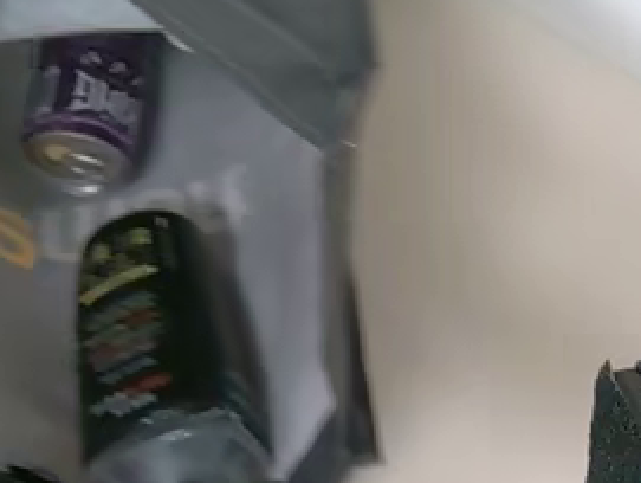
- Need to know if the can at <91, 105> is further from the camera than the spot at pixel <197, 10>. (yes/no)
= Yes
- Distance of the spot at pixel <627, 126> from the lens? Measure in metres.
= 0.497
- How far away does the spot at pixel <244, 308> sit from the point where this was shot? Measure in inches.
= 16.1
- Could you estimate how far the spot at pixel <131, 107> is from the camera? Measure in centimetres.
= 46.3
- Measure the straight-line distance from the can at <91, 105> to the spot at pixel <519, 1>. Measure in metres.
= 0.249
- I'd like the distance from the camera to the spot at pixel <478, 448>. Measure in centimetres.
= 40.8
